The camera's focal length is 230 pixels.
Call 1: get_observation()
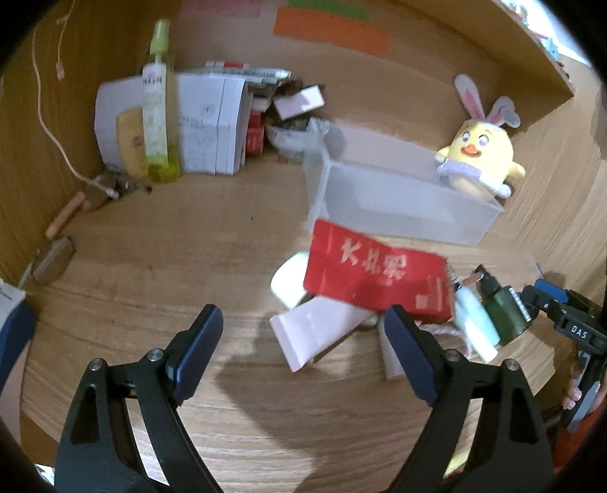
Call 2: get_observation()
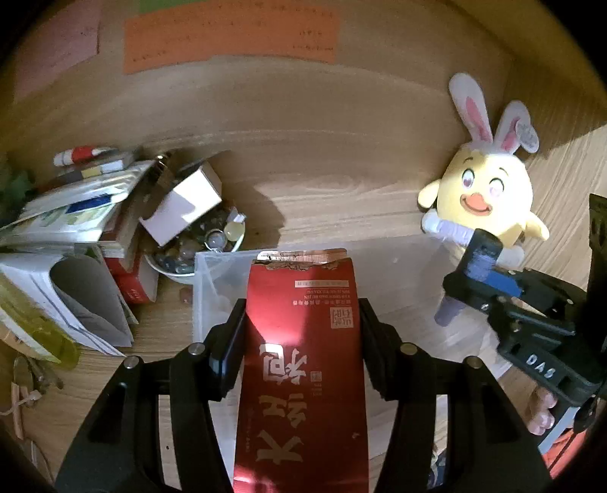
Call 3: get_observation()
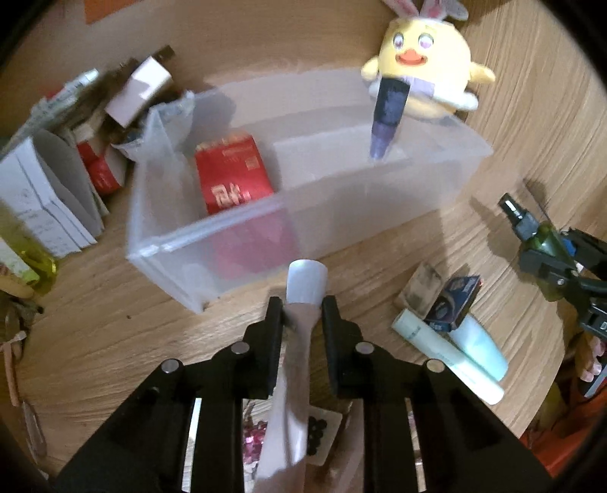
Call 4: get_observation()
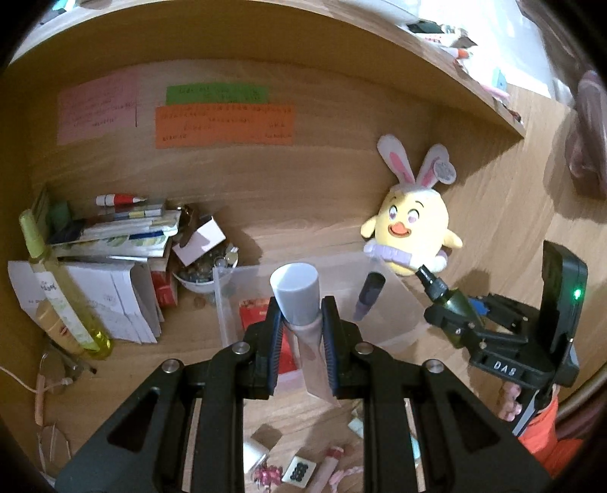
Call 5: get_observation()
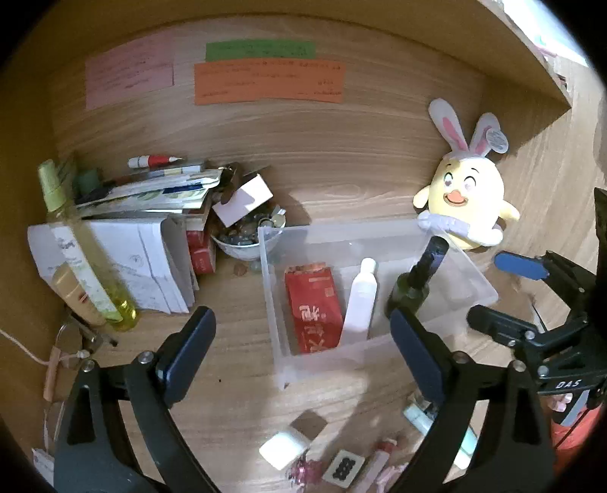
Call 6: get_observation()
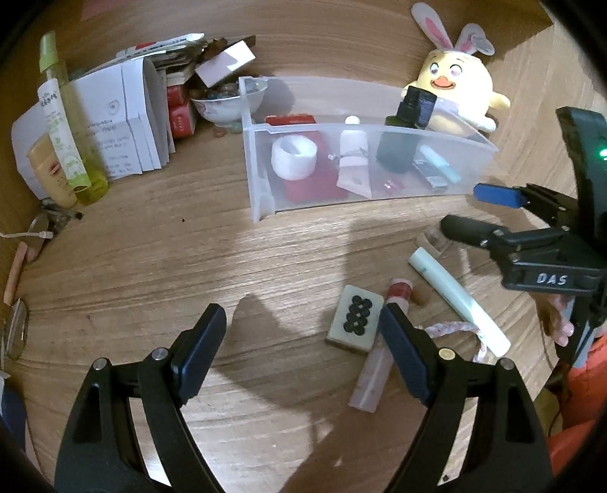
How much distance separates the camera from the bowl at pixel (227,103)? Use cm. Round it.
23 centimetres
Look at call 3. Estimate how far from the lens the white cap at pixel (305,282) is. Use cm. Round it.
12 centimetres
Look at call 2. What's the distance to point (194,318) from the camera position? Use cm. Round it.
13 centimetres
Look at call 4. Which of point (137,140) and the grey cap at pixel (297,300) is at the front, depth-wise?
the grey cap at pixel (297,300)
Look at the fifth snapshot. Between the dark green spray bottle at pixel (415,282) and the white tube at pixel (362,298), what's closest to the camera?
the dark green spray bottle
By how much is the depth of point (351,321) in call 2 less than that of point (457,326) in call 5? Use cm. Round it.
13 centimetres
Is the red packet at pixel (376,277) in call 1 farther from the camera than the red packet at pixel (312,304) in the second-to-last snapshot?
no
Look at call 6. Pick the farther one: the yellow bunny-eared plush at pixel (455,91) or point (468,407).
the yellow bunny-eared plush at pixel (455,91)
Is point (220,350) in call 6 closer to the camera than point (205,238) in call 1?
yes
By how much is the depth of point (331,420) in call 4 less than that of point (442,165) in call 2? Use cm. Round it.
10 centimetres
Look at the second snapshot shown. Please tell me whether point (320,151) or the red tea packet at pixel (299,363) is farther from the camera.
point (320,151)
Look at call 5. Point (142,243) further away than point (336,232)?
no
